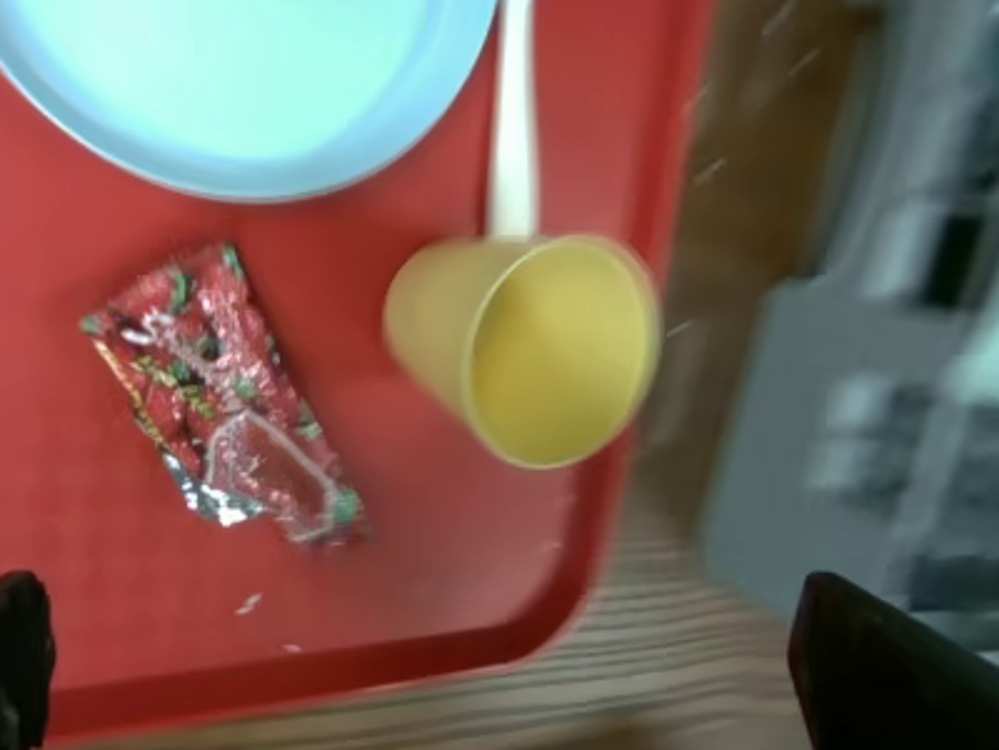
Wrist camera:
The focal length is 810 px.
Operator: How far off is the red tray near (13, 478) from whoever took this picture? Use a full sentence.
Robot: Along the camera's viewing axis, the red tray near (13, 478) is 0.275 m out.
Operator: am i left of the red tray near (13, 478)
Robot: No.
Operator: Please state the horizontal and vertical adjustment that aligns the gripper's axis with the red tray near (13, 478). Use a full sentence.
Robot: In the gripper's frame, pointing the fingers straight at the red tray near (13, 478) calls for a shift of 0.141 m to the left and 0.095 m down.
